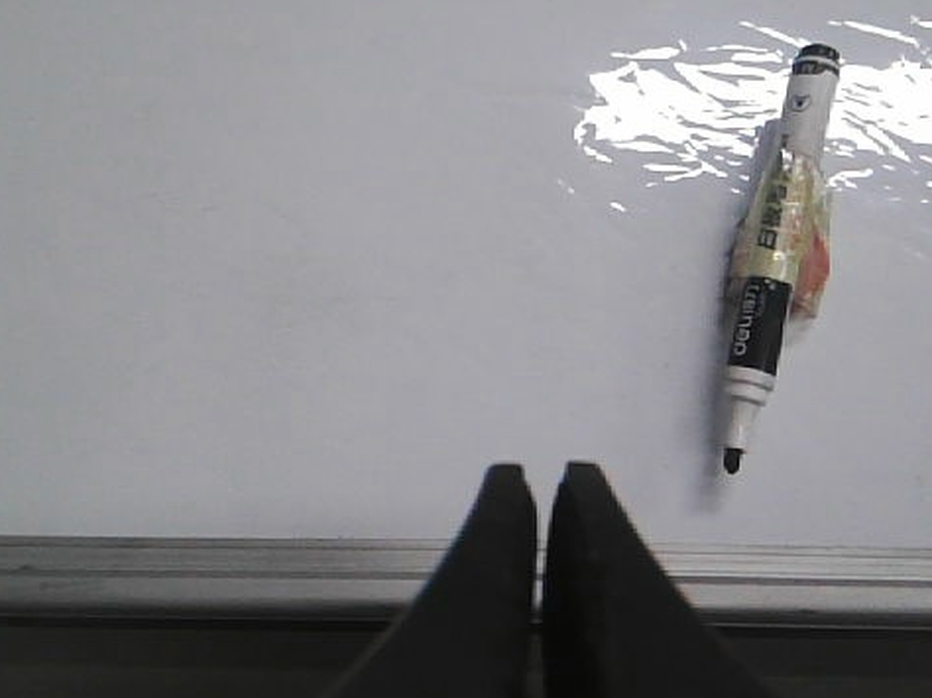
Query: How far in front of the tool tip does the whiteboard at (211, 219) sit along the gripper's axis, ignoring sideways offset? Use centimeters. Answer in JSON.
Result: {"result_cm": 19.6}
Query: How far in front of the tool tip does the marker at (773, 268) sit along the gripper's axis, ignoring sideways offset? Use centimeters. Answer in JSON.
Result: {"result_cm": 16.7}
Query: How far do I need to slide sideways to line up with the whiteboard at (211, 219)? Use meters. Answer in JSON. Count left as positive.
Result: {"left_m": 0.102}
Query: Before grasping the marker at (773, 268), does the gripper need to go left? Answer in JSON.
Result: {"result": false}
